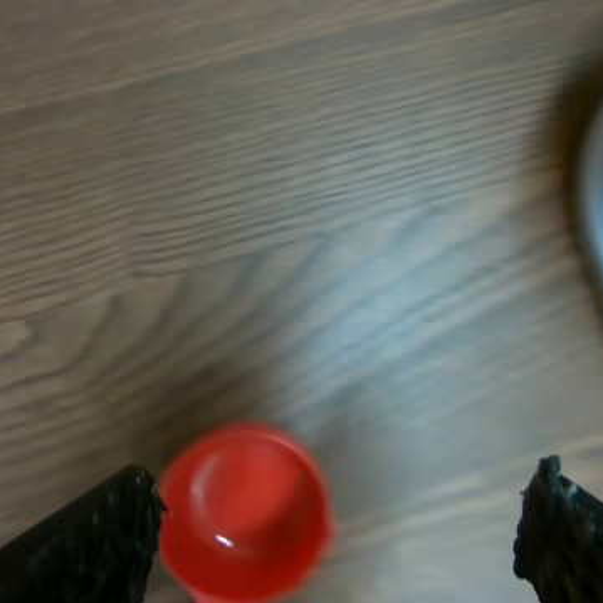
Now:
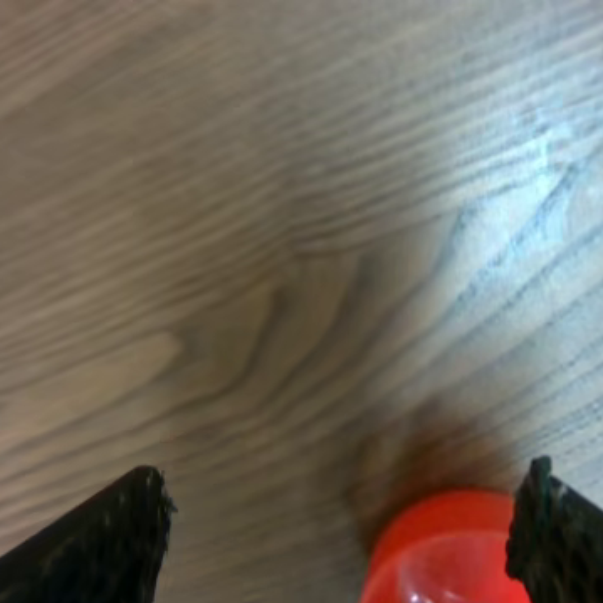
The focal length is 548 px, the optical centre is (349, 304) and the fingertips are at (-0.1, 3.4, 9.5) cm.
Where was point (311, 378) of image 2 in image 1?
[133, 364]
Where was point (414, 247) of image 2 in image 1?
[218, 277]
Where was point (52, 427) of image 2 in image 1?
out of view
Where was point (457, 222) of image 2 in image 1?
[251, 262]
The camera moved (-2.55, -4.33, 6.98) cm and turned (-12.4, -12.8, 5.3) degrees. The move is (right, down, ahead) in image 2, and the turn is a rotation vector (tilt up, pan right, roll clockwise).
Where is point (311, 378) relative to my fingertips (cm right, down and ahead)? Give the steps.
Match in image 1: (133, 364)
Lens distortion: small
With the camera's turn undone = (133, 364) rotated by (12.4, 12.8, -5.3) degrees = (266, 258)
Parallax in y = 258 − 378 = -120 px
Pixels from centre = 258 − 304 = -46 px
Depth = (focal length × move down − pixels from centre × move ahead) / parallax = (548 × (-4.33) − (-46) × 6.98) / (-120) = (-2372.84 − (-321.08)) / (-120) = -2051.76 / (-120) = 17.1 cm
Right of the camera = (x − centre x) × depth / focal length = (311 − 349) × 17.1 / 548 = -1.2 cm
Down from the camera = (y − centre y) × depth / focal length = (378 − 304) × 17.1 / 548 = 2.3 cm
Offset = (right, down, depth) − fingertips = (-1.2, 2.3, 17.1) − (-0.1, 3.4, 9.5) = (-1.1, -1.1, 7.6) cm
Between the fingers? no
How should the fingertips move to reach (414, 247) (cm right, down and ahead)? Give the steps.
Match in image 1: (218, 277)
Lens distortion: small
With the camera's turn undone = (218, 277) rotated by (12.4, 12.8, -5.3) degrees = (333, 164)
Parallax in y = 164 − 247 = -83 px
Pixels from centre = 164 − 304 = -140 px
Depth = (focal length × move down − pixels from centre × move ahead) / parallax = (548 × (-4.33) − (-140) × 6.98) / (-83) = (-2372.84 − (-977.2)) / (-83) = -1395.64 / (-83) = 16.8 cm
Right of the camera = (x − centre x) × depth / focal length = (414 − 349) × 16.8 / 548 = 2.0 cm
Down from the camera = (y − centre y) × depth / focal length = (247 − 304) × 16.8 / 548 = -1.7 cm
Offset = (right, down, depth) − fingertips = (2.0, -1.7, 16.8) − (-0.1, 3.4, 9.5) = (2.1, -5.1, 7.3) cm
Between the fingers? no
